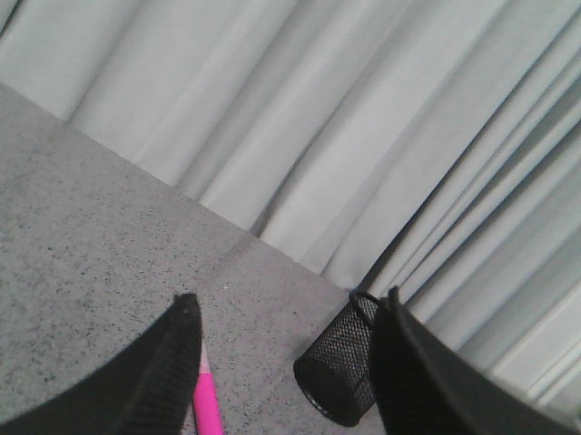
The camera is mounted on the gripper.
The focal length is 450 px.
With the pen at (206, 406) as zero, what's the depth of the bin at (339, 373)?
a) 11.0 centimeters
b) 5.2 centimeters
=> a)
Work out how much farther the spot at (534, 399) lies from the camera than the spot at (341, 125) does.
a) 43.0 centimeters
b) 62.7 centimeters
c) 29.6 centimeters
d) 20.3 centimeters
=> c)
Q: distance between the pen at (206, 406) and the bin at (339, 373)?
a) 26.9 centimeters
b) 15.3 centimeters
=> b)
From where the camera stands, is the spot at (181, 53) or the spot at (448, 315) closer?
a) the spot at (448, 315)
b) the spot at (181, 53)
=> b)
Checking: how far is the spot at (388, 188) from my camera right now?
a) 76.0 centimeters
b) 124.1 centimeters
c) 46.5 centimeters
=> a)
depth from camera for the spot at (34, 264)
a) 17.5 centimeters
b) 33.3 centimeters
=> b)
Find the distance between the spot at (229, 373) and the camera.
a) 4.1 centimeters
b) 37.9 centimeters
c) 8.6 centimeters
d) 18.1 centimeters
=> b)
